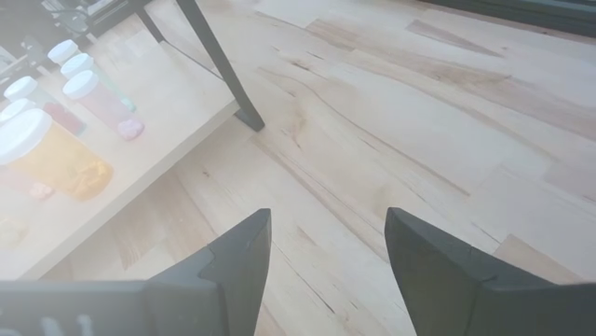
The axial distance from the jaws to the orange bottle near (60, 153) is 11.2cm.
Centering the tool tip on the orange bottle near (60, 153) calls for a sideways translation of 18.3cm to the left.
